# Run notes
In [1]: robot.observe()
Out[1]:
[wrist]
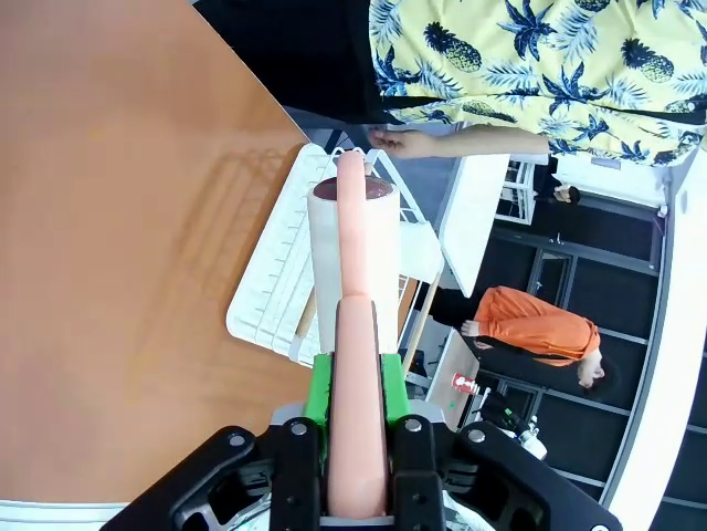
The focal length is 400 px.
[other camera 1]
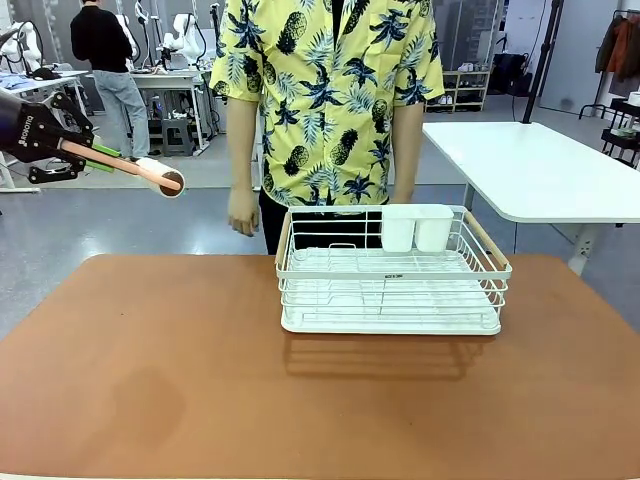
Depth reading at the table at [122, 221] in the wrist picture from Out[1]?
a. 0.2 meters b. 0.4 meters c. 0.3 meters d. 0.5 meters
b
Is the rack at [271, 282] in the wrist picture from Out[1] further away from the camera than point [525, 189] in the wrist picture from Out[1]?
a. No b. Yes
a
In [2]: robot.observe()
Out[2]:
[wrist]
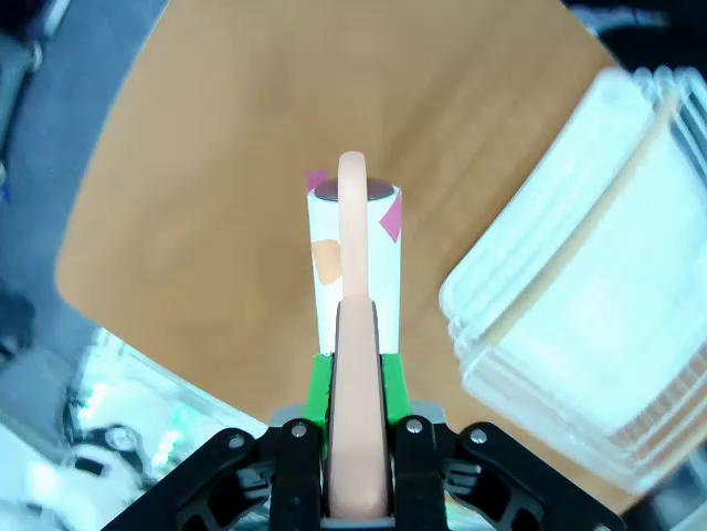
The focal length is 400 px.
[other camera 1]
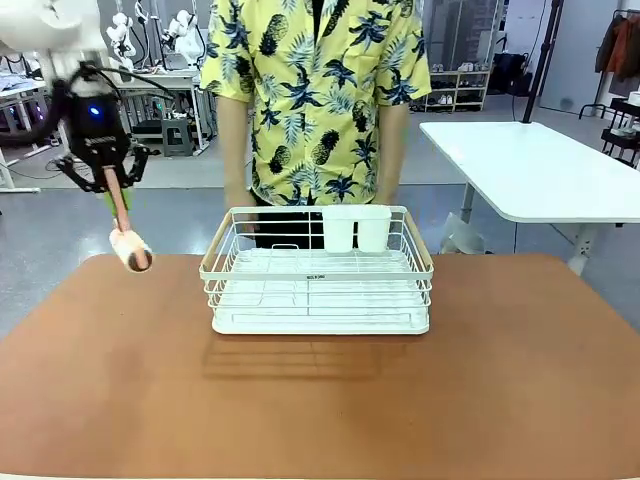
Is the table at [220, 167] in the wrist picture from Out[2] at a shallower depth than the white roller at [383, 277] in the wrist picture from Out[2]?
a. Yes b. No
b
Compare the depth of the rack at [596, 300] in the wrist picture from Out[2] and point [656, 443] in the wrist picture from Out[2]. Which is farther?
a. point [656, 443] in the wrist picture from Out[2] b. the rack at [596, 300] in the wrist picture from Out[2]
a
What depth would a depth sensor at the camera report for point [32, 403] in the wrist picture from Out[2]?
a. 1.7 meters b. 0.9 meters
a
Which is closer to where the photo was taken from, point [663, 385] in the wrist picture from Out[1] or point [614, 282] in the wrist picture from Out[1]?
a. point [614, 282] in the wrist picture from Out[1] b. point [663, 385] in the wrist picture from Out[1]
b
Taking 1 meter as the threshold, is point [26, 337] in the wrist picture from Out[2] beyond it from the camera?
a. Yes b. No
a
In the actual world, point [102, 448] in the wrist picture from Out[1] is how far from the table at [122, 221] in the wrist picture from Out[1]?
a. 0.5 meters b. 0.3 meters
b
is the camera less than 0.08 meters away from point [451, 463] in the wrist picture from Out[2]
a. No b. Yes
a
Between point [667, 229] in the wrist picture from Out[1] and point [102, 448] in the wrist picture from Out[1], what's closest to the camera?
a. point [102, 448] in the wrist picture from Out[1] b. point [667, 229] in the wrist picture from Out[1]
a
